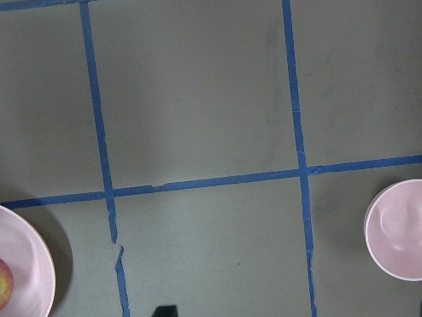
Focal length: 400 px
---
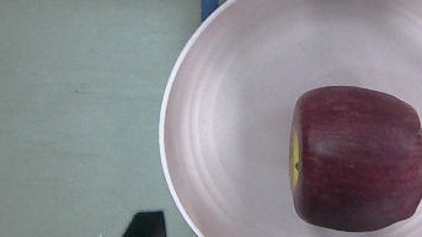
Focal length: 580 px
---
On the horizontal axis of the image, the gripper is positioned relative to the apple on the left.
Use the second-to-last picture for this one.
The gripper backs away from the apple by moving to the right.
